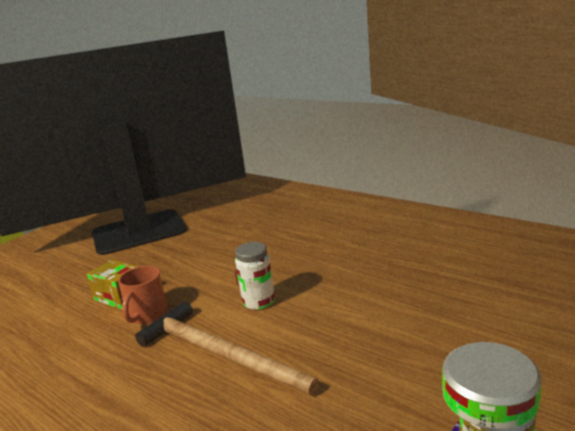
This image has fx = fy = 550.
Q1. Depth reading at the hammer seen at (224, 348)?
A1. 85.8 centimeters

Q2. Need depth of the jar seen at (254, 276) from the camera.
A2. 95.5 centimeters

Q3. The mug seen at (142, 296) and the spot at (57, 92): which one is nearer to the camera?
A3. the mug seen at (142, 296)

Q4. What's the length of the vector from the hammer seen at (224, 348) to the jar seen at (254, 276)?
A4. 14.8 centimeters

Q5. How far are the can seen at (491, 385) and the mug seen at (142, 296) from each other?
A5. 65.6 centimeters

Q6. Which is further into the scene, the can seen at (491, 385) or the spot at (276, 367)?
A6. the spot at (276, 367)

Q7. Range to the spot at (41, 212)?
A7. 126.4 centimeters

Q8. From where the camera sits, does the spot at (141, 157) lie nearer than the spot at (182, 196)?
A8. yes

